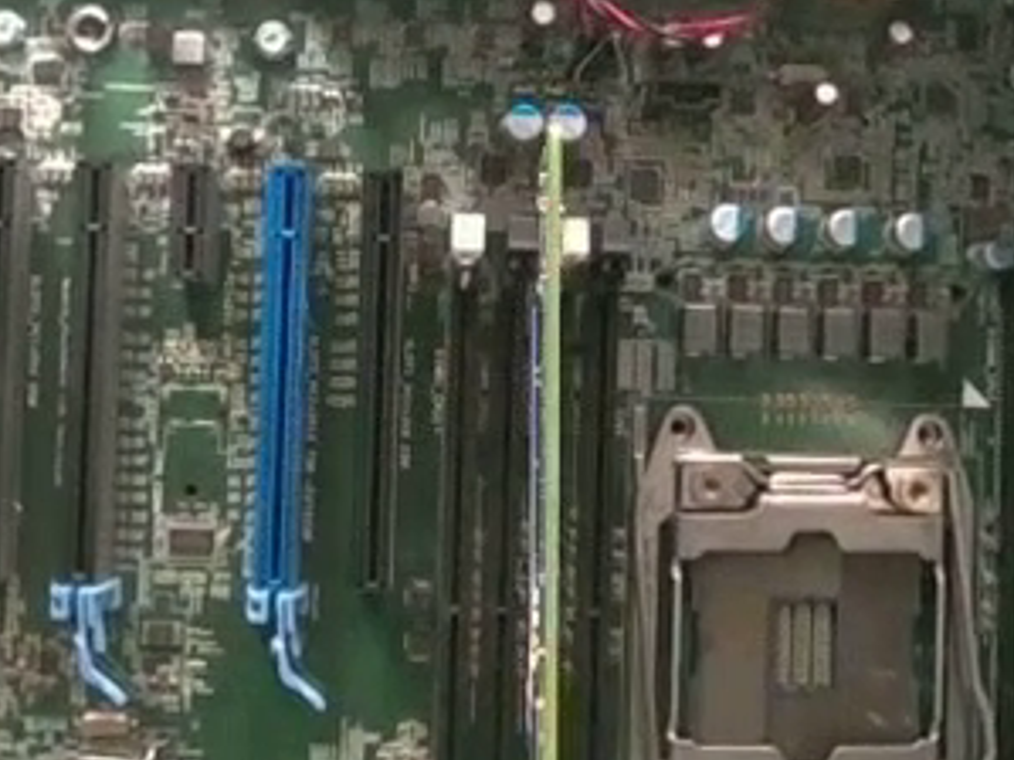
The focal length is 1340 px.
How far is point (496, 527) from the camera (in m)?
0.293
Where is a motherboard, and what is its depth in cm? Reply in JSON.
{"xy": [330, 419], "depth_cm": 29.4}
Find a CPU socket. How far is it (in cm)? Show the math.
Position in the image: (805, 666)
Edge pixels: (632, 642), (975, 642)
Size in pixels = 975 − 632 = 343 px
Real size ≈ 7.7 cm
Distance = focal length × real size ÷ size in pixels = 1340 × 7.7 ÷ 343 = 30.1 cm
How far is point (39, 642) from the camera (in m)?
0.289
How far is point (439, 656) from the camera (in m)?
0.292
